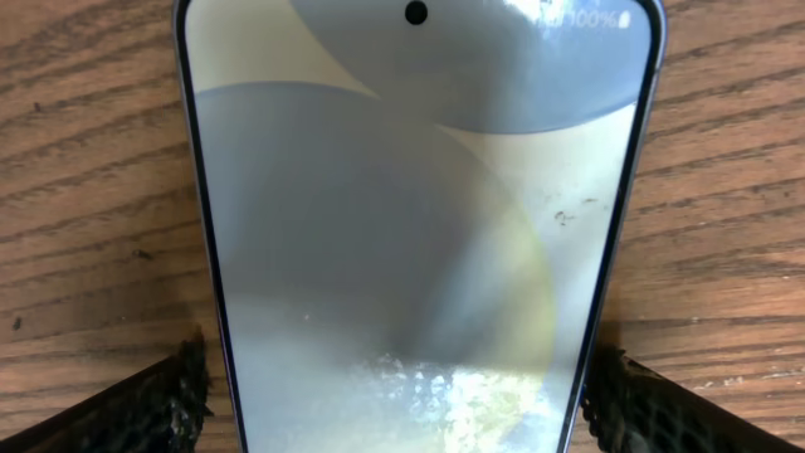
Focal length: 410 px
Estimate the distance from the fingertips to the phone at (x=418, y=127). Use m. Approximately 0.057 metres.
